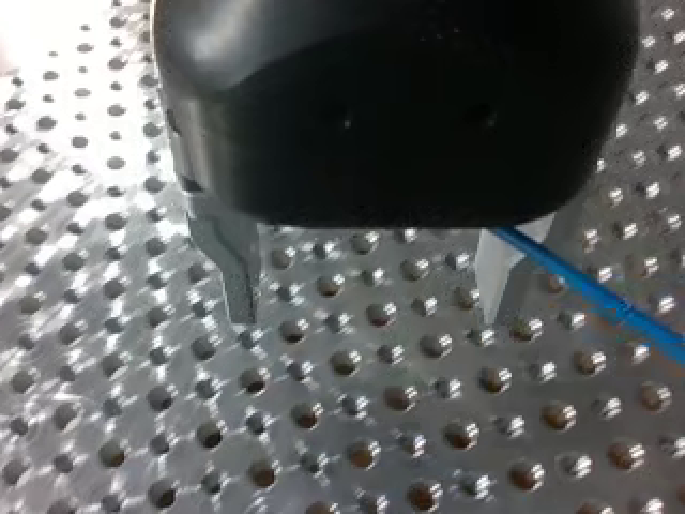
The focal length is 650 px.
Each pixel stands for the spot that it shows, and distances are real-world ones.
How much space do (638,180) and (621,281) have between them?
0.140 feet

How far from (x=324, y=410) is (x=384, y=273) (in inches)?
2.02

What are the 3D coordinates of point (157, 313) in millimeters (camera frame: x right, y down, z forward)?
(-62, 19, 214)

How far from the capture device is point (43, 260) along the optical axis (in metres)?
0.228

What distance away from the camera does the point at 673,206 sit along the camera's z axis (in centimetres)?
22.6

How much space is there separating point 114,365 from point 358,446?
82 mm

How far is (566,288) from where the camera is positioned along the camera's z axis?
21.2 cm

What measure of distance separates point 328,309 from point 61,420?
3.51 inches

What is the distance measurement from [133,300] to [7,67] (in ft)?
0.463

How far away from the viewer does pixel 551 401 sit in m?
0.192

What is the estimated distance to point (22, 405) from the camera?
198 mm

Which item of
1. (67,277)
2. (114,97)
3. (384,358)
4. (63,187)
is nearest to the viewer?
(384,358)

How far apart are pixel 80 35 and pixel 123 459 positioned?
0.650 ft

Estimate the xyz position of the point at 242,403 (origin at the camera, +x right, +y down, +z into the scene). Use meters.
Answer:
(-0.030, 0.045, 0.195)

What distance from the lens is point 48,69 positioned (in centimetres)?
28.2

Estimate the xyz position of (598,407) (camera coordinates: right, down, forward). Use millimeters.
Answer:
(74, 44, 190)

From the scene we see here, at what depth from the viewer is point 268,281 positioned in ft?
0.718

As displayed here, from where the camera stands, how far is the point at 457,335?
20.5 cm

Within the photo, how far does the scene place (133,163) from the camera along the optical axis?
25.0 centimetres

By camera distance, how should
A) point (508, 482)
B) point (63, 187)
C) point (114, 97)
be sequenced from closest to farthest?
point (508, 482) < point (63, 187) < point (114, 97)

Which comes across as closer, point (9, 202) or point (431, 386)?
point (431, 386)

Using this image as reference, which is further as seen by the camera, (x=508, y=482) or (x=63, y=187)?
(x=63, y=187)

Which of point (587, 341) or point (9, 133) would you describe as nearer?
point (587, 341)
